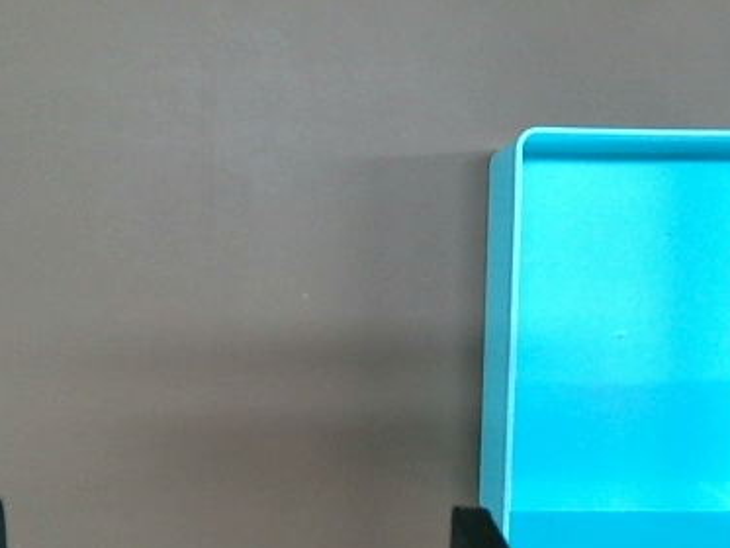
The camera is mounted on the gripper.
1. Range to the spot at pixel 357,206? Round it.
The depth is 24 inches.
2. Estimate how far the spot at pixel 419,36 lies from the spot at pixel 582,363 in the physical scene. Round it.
About 12 inches, straight-line.
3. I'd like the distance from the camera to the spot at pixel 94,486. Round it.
24 inches or so.
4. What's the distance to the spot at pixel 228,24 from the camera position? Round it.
Around 23 inches.
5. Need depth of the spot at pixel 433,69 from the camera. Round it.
I'd estimate 24 inches.
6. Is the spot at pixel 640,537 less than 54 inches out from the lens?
Yep
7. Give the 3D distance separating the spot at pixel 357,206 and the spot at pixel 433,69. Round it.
I'd say 5 inches.
